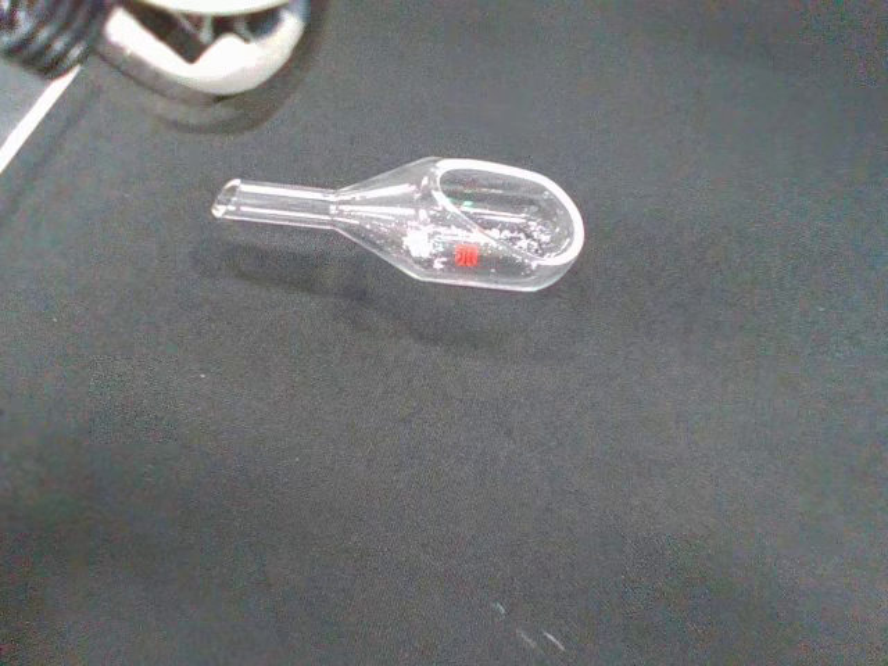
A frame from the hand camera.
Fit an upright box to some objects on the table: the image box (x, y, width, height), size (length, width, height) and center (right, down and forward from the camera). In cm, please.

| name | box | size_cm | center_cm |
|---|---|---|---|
| clear glass weighing funnel | [212, 158, 372, 133] | [10.5, 2.7, 2.8] | [-1.3, -3.3, 24.5] |

